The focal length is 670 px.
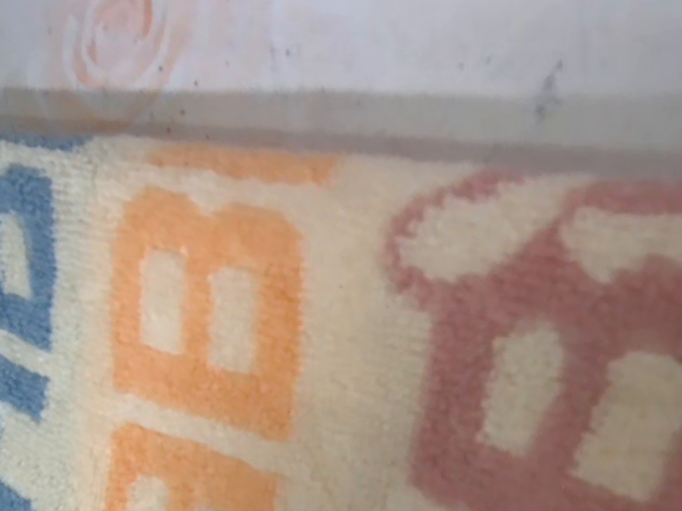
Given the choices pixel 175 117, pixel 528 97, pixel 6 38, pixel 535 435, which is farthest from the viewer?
pixel 6 38

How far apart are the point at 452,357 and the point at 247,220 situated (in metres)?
0.04

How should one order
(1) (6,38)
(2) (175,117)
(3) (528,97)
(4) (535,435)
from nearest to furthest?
(4) (535,435), (3) (528,97), (2) (175,117), (1) (6,38)

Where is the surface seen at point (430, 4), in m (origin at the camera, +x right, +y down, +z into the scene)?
(0.014, -0.036, 0.116)

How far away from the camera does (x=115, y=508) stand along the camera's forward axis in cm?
12.3

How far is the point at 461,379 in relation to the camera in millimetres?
89

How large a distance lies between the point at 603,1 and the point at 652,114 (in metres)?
0.02

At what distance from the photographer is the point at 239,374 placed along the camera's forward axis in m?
0.11

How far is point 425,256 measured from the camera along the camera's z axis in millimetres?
93

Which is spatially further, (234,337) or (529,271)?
(234,337)

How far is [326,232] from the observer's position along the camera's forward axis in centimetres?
10.2

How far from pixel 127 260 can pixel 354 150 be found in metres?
0.04

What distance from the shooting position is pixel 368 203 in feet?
0.33

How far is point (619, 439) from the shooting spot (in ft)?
0.25

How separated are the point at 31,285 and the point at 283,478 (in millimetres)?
70

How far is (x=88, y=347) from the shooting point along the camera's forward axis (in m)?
0.13

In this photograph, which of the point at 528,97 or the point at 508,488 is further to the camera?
the point at 528,97

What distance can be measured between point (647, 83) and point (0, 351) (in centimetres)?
13.2

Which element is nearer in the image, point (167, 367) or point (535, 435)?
point (535, 435)

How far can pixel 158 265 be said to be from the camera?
0.12 metres

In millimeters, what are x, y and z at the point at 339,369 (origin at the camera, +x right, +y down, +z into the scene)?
(0, 17, 99)

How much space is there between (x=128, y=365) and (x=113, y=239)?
2.2 centimetres

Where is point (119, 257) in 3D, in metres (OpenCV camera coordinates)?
(-0.041, 0.001, 0.123)
